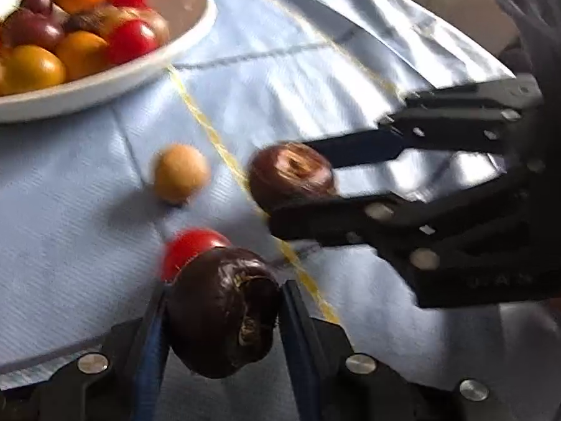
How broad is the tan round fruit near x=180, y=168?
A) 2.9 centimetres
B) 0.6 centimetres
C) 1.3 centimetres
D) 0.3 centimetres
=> A
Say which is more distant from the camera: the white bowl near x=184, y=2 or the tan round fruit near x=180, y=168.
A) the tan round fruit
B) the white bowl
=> B
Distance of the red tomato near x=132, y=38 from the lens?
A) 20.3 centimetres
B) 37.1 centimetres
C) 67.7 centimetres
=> A
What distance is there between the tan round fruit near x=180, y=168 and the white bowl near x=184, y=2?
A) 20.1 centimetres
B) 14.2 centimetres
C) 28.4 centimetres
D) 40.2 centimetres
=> A
